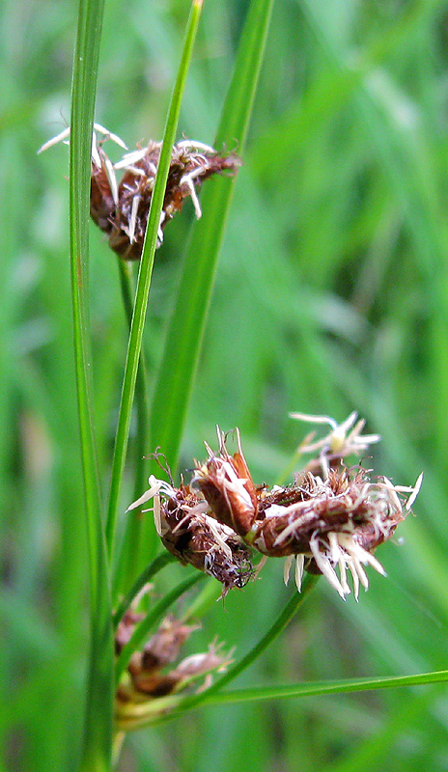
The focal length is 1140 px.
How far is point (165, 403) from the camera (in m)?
0.134
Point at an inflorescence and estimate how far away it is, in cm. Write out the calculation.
Pixel: (283, 514)
Endpoints: (132, 506), (410, 506)
Span in pixels = 410 - 132 = 278 px
Physical span ≈ 2.6 cm
Depth = focal length · physical span / span in pixels = 1140 · 2.6 / 278 = 10.7 cm
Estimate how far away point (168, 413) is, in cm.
13.3
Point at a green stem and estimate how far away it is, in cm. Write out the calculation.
Pixel: (142, 441)
Endpoints: (127, 586), (130, 267)
Span in pixels = √((130 - 127)² + (586 - 267)²) = 319 px
Physical span ≈ 3.6 cm
Depth = focal length · physical span / span in pixels = 1140 · 3.6 / 319 = 12.9 cm
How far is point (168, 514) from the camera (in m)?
0.109
